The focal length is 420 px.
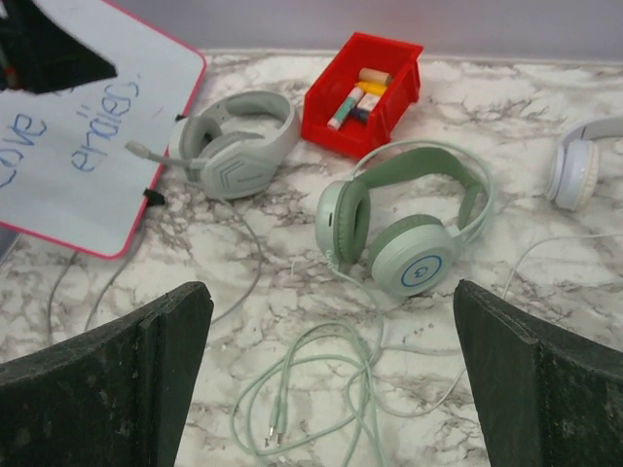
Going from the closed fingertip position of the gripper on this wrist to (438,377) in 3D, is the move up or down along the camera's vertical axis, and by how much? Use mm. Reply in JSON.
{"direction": "down", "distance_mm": 140}

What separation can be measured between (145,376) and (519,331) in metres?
0.089

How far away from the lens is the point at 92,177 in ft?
2.197

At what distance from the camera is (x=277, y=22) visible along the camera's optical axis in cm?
76.4

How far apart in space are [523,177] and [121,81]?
0.650 meters

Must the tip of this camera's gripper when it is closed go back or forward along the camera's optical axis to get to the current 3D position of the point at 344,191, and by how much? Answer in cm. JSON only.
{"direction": "forward", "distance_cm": 34.1}

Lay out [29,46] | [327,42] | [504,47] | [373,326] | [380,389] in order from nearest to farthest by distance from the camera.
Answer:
[29,46]
[380,389]
[373,326]
[504,47]
[327,42]

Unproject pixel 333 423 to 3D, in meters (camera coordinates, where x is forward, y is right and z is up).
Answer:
(0.470, 0.025, -0.213)

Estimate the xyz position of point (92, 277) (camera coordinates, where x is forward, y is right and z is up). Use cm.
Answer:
(68.9, -34.2, -7.0)

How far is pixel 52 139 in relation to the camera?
0.657 m

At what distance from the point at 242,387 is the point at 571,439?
1.638 ft

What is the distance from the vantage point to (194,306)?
137mm

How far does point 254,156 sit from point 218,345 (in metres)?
0.262

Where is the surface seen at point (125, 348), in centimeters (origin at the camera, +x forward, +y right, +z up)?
(9.6, -4.1, -2.6)

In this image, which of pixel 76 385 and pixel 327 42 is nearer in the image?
pixel 76 385

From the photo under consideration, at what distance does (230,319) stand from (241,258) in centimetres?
9.0

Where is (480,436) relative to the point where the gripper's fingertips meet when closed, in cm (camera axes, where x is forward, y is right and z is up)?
(26.8, 16.7, -18.9)

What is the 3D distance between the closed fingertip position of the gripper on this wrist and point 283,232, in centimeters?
46.7

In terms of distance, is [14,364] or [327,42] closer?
[14,364]

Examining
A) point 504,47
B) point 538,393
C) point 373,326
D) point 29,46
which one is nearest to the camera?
point 538,393

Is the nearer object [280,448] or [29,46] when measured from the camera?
[29,46]

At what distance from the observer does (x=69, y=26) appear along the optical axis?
0.710m

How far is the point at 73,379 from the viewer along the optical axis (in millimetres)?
79

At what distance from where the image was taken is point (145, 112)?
734 millimetres

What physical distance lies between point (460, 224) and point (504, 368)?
1.373 ft

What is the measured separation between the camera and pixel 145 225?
70.7cm

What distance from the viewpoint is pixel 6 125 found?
63.5 centimetres
